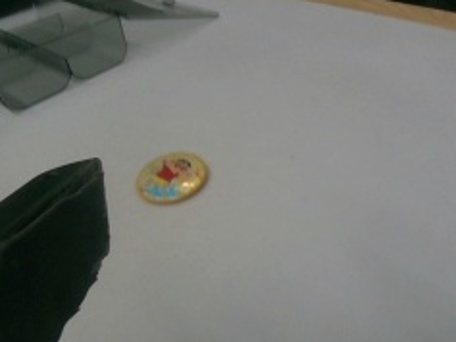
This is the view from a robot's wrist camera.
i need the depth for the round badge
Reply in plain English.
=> About 258 millimeters from the camera.
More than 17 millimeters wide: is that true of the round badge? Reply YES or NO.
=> YES
